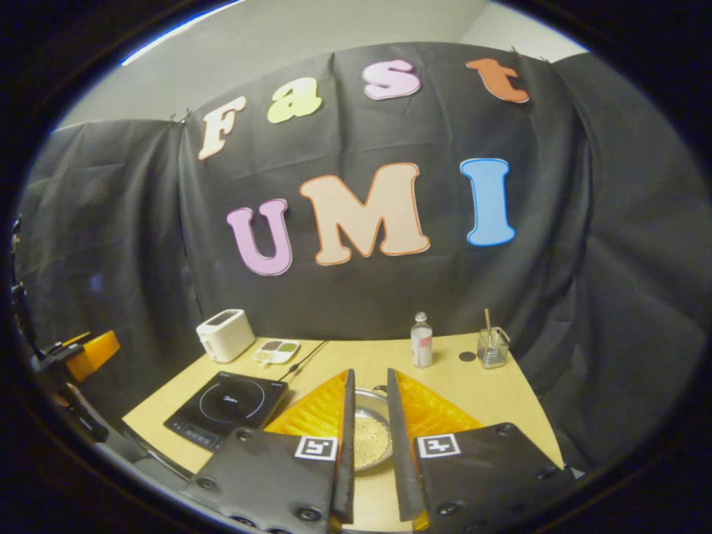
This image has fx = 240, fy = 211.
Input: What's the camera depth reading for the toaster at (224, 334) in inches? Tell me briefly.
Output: Close to 30.1 inches.
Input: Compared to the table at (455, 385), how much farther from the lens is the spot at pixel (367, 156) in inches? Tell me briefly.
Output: 6.0 inches farther.
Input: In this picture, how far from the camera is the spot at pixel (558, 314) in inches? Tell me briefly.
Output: Roughly 27.1 inches from the viewpoint.
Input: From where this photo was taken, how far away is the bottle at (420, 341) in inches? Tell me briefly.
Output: Depth: 24.3 inches.
